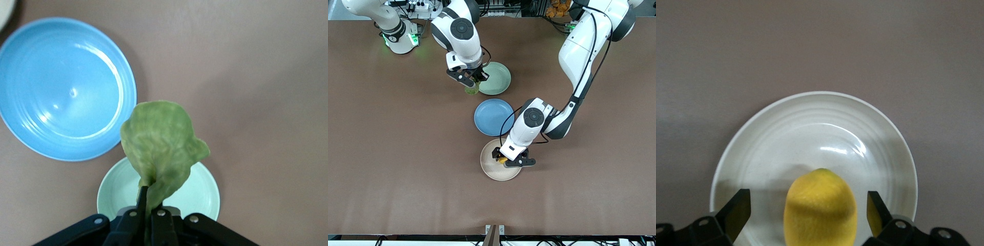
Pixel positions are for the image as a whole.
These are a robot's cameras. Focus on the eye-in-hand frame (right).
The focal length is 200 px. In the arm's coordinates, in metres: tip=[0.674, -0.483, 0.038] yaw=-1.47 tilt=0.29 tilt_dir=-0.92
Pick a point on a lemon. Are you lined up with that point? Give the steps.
Lemon: pixel (820, 210)
Going straight down, the gripper lands at: (809, 200)
Gap right in the image ≈ 0.005 m
Gap up in the image ≈ -0.002 m
Image right, in the arm's axes = (cos(yaw), sin(yaw)) = (cos(-1.47), sin(-1.47)) = (0.101, -0.995)
Image up, in the arm's axes = (-sin(yaw), cos(yaw)) = (0.995, 0.101)
Move = gap right × image right + gap up × image up = 0.005 × (0.101, -0.995) + (-0.002) × (0.995, 0.101) = (-0.001, -0.005) m
Target = tip + move = (0.674, -0.483) + (-0.001, -0.005) = (0.673, -0.488) m
Length of the move = √((-0.001)² + (-0.005)²) = 0.005 m
Lined up (within 0.02 m)? 0.005 < 0.02, so yes
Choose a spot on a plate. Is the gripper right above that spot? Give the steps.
Plate: pixel (810, 118)
Going straight down, the gripper lands at: (809, 200)
Gap right in the image ≈ 0.007 m
Gap up in the image ≈ 0.071 m
Image right, in the arm's axes = (cos(yaw), sin(yaw)) = (cos(-1.47), sin(-1.47)) = (0.101, -0.995)
Image up, in the arm's axes = (-sin(yaw), cos(yaw)) = (0.995, 0.101)
Move = gap right × image right + gap up × image up = 0.007 × (0.101, -0.995) + 0.071 × (0.995, 0.101) = (0.071, 0.000) m
Target = tip + move = (0.674, -0.483) + (0.071, 0.000) = (0.745, -0.483) m
Length of the move = √(0.071² + 0.000²) = 0.071 m
Lined up (within 0.02 m)? 0.071 ≥ 0.02, so no
